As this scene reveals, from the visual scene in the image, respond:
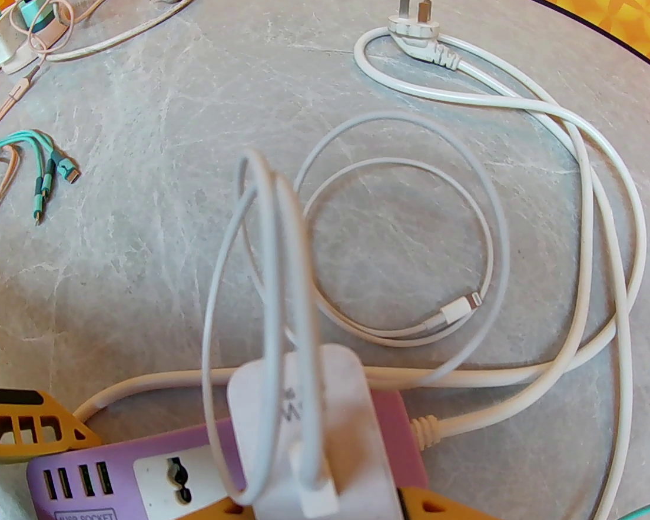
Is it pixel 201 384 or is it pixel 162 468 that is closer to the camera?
pixel 162 468

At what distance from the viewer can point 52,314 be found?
169 millimetres

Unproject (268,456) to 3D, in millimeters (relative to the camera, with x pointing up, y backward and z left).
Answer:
(-37, -68, 11)

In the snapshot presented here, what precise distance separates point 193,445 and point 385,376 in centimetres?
7.8

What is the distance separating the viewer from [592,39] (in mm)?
281

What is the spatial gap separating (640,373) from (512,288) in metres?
0.091

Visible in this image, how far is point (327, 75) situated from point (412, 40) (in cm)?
6.1

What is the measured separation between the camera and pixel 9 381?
15.4 centimetres

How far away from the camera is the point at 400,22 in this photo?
21.3cm

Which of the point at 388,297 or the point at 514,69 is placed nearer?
the point at 388,297

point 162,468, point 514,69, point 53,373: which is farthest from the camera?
point 514,69

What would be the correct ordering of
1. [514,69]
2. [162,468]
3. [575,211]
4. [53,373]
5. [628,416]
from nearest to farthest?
[162,468] → [628,416] → [53,373] → [575,211] → [514,69]

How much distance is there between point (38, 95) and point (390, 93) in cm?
30.9

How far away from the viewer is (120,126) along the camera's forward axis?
0.224 meters

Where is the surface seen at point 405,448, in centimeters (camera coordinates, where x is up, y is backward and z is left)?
(-5.6, -10.7, -2.4)

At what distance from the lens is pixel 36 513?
9.8 centimetres

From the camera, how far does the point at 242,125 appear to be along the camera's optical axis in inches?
8.44

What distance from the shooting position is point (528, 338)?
0.518ft

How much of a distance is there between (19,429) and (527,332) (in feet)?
0.703

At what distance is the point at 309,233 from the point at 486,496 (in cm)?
14.1

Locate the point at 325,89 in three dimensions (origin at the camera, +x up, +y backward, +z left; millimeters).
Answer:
(105, -226, -1)

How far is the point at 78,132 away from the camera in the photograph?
22.6 centimetres

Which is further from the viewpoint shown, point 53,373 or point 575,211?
point 575,211
